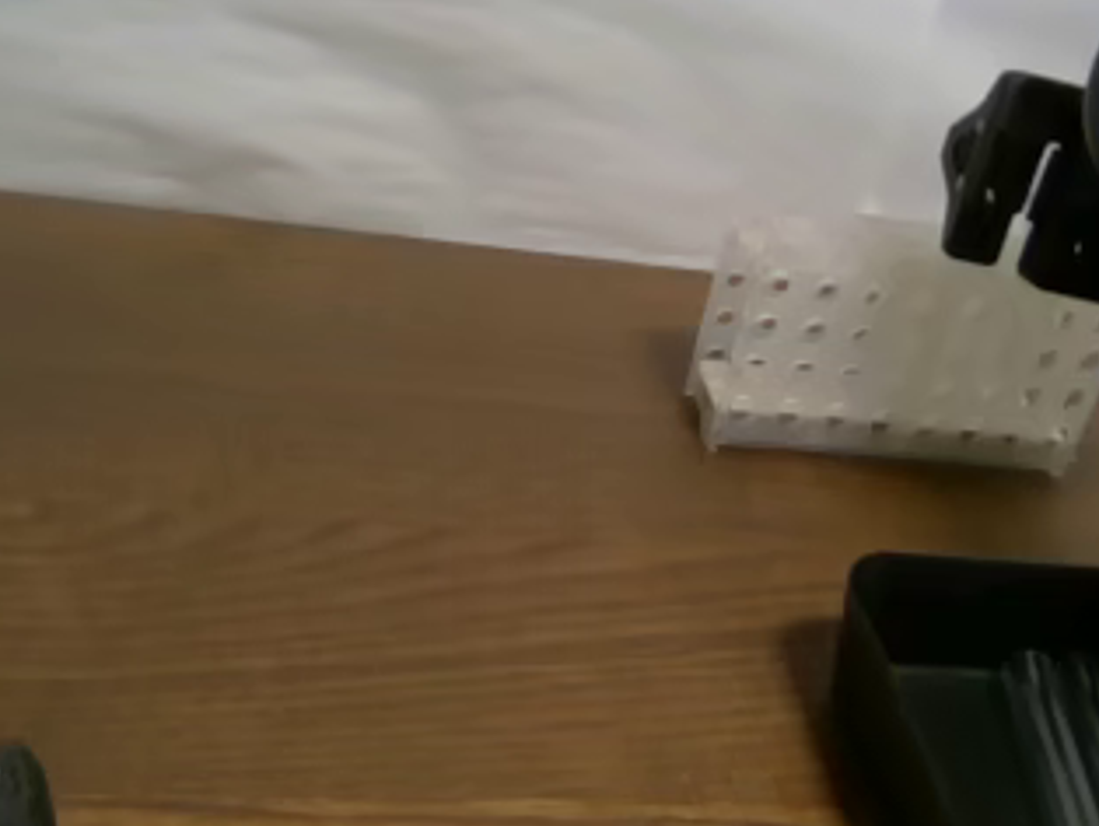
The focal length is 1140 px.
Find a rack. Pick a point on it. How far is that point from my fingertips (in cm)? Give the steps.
Where the fingertips would meet: at (597, 818), depth ≈ 9.6 cm
Rack: at (890, 369), depth ≈ 50.2 cm
Ahead = object depth - fingertip depth = 50.2 - 9.6 = 40.6 cm
Right of the fingertips ≈ 13.1 cm
Down from the fingertips ≈ -4.9 cm
Total distance = √(ahead² + right² + down²) = √(40.6² + 13.1² + (-4.9)²) = 42.9 cm
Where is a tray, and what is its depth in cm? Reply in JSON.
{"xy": [1093, 596], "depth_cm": 38.6}
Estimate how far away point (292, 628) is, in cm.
36.2
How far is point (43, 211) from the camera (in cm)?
58.0
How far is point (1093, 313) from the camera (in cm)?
49.9
